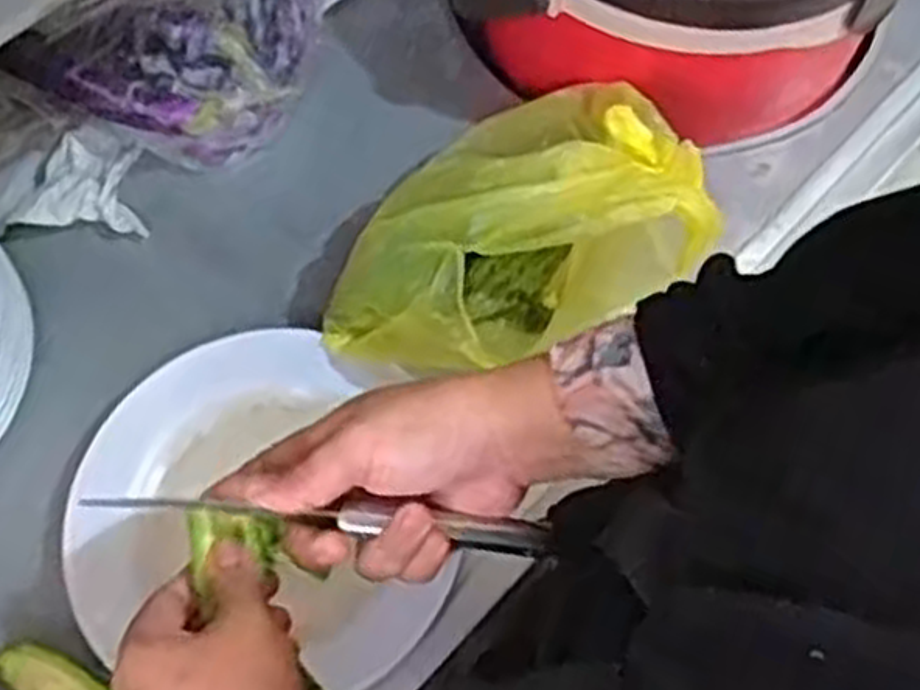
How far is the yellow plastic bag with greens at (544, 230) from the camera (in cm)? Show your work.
Edge pixels: (321, 331), (701, 153)
True span across the line of sight: about 24.8 cm
Apparent span = sqrt((701 - 321)^2 + (331 - 153)^2) = 420 px
Focal length: about 1130 px
Depth = focal length * true span / apparent span = 1130 * 24.8 / 420 = 66.7 cm
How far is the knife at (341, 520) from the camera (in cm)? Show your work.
Edge pixels: (94, 497), (548, 541)
True span across the line of sight: about 20.1 cm
Apparent span = sqrt((548 - 94)^2 + (541 - 497)^2) = 456 px
Depth = focal length * true span / apparent span = 1130 * 20.1 / 456 = 49.8 cm
